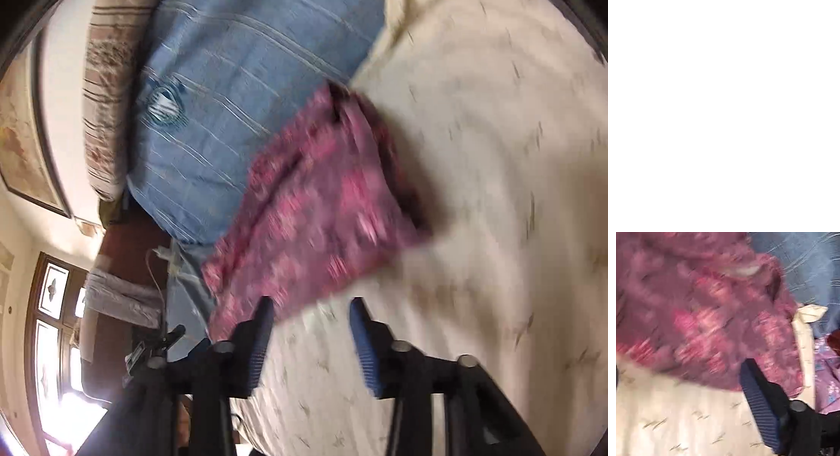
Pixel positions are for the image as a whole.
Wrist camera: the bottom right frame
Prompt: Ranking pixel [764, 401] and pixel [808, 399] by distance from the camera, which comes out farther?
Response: pixel [808, 399]

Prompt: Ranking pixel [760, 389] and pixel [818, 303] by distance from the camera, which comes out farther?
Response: pixel [818, 303]

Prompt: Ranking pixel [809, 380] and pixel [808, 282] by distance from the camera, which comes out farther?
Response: pixel [809, 380]

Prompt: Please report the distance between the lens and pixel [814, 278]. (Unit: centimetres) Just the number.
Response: 50.9

